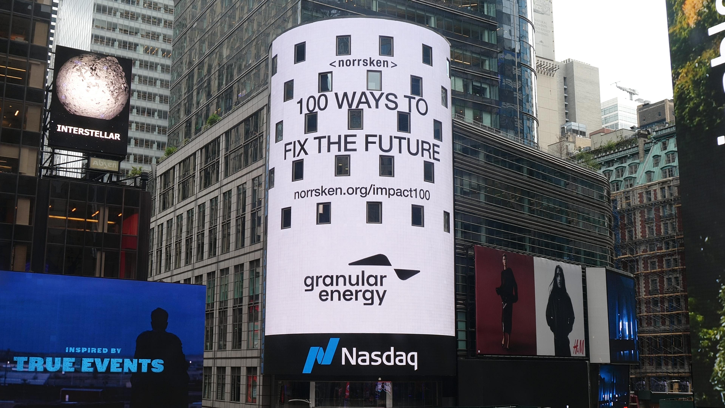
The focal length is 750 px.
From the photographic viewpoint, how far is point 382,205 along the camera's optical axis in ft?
206

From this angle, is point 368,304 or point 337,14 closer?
point 368,304

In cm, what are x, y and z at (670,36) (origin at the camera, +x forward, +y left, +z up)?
(4331, -1771, 965)

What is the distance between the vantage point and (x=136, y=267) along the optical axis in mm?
67125

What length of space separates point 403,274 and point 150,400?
22.0 meters

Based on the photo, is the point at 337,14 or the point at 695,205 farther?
the point at 337,14

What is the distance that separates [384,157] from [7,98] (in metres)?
32.1

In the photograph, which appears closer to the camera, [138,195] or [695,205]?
[695,205]

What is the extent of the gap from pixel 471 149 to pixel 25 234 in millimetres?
40687

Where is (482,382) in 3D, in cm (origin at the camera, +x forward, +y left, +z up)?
(6781, -1079, -1610)

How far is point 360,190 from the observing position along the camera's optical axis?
206 ft

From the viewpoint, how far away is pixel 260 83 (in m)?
78.5

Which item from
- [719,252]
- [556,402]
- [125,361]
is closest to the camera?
[719,252]

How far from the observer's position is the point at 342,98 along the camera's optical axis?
64.9m

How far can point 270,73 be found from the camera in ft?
232

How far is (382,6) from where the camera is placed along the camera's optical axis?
76625mm

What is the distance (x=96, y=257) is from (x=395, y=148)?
27.6 m

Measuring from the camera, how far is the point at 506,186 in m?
77.4

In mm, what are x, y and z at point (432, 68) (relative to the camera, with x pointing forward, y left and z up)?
(68000, -6321, 12240)

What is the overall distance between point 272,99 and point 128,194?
1550cm

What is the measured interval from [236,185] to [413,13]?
25.9 meters

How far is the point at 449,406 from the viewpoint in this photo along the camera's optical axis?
65062 mm

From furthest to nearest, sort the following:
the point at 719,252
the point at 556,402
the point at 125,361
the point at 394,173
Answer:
the point at 556,402, the point at 394,173, the point at 125,361, the point at 719,252
